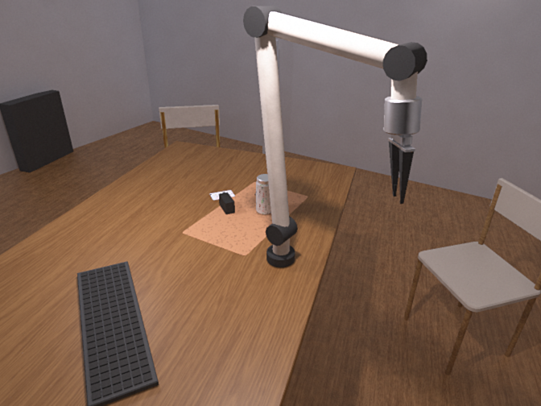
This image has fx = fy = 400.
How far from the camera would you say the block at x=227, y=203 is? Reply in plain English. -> The block at x=227, y=203 sits 1.401 meters from the camera.
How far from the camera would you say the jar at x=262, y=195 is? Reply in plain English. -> The jar at x=262, y=195 sits 1.381 meters from the camera.
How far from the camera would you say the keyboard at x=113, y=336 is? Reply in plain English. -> The keyboard at x=113, y=336 sits 0.920 meters from the camera.
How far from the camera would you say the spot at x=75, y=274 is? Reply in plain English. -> The spot at x=75, y=274 sits 1.133 meters from the camera.
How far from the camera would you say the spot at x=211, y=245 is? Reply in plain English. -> The spot at x=211, y=245 sits 1.259 meters from the camera.
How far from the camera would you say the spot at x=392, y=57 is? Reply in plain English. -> The spot at x=392, y=57 sits 0.741 meters from the camera.
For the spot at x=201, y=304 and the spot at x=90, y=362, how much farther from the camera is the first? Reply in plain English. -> Measured from the camera, the spot at x=201, y=304 sits behind the spot at x=90, y=362 by 0.172 meters.
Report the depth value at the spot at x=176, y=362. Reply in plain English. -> From where the picture was taken, the spot at x=176, y=362 is about 0.877 meters away.
